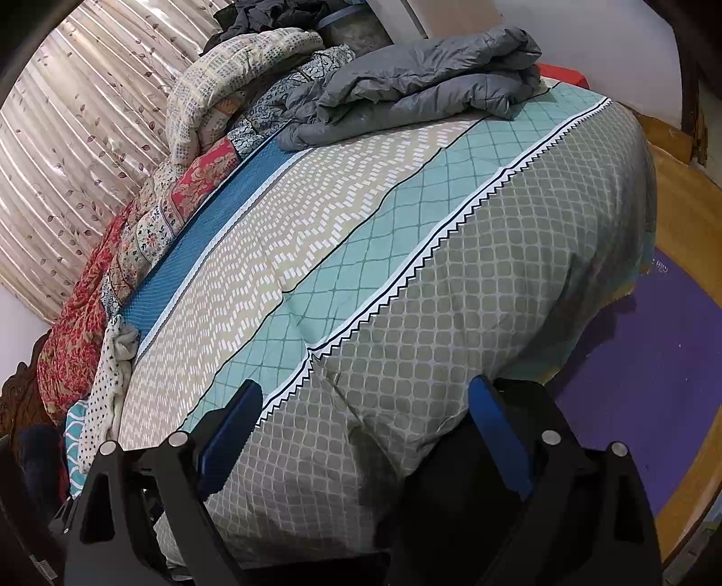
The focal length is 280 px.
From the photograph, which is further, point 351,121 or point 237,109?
point 237,109

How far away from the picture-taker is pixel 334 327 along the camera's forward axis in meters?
0.227

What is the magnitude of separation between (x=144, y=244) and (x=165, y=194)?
163mm

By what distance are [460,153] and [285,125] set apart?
606mm

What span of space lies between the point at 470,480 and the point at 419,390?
0.241 ft

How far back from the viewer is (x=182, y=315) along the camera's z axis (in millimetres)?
434

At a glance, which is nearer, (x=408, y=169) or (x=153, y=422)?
(x=408, y=169)

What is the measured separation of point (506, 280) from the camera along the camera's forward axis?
168mm

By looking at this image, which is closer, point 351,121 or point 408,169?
point 408,169

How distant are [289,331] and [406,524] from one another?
19.6 cm

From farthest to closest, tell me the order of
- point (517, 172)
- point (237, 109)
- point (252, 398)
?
point (237, 109) → point (517, 172) → point (252, 398)

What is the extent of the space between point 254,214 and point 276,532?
1.512 ft

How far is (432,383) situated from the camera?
170 millimetres

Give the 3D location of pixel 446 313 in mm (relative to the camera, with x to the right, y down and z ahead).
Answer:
(57, 5, 184)

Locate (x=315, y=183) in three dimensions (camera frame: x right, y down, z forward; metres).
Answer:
(-0.069, -0.178, 0.368)

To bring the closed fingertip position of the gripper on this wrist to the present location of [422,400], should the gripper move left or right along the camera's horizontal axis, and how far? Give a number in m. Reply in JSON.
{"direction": "right", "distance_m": 0.037}

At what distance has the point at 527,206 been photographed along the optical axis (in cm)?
17.5

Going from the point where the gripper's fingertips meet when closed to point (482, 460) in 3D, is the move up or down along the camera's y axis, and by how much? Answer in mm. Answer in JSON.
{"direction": "down", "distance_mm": 65}

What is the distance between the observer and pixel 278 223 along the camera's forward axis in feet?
1.213

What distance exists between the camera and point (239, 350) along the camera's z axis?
0.282 m

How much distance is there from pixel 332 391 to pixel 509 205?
195mm

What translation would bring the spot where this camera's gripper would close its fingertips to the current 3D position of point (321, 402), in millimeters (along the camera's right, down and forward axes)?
(-33, 37, 72)

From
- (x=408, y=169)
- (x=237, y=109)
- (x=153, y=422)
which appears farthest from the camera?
(x=237, y=109)

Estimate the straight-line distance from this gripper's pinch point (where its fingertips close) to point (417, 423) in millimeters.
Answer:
66

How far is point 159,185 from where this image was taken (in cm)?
78.1

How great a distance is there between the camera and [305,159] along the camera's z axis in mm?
440

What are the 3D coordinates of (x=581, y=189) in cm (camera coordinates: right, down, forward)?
(18.1, -9.7, 16.1)
